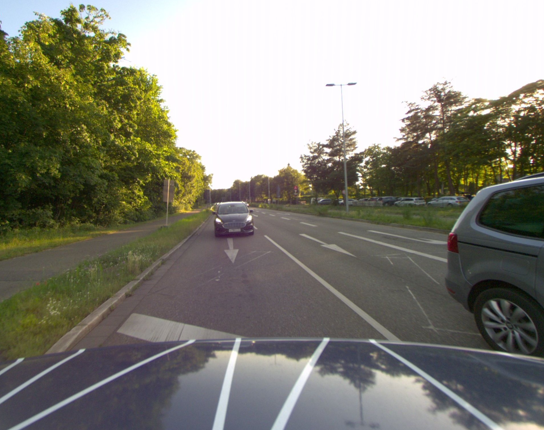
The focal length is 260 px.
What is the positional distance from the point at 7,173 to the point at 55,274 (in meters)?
6.45

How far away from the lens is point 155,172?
21.3 meters

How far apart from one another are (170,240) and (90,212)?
7907 mm

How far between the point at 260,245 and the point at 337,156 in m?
43.6

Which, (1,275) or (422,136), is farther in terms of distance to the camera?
(422,136)

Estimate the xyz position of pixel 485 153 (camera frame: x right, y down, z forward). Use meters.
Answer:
(30.03, -8.82, 41.58)

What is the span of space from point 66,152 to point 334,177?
124ft

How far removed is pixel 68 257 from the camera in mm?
7736

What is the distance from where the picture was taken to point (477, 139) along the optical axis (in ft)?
133

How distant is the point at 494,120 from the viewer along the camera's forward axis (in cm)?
4064

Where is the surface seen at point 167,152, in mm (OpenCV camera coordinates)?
(-9128, -5381, 21188)

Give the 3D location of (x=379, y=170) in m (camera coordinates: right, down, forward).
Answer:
(23.85, -10.23, 63.21)

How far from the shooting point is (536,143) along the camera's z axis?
117ft

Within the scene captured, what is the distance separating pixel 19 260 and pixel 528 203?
36.0 feet

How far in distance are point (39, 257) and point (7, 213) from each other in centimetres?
668

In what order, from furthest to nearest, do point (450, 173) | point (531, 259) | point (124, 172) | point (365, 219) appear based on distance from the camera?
point (450, 173)
point (124, 172)
point (365, 219)
point (531, 259)

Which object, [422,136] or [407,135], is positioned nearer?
[422,136]

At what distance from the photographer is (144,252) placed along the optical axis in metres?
7.65

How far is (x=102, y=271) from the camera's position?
596 centimetres

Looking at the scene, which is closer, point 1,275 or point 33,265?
point 1,275

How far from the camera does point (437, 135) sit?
46.6 meters

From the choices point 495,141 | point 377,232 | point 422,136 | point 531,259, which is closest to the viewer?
point 531,259

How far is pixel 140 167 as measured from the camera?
18541 mm
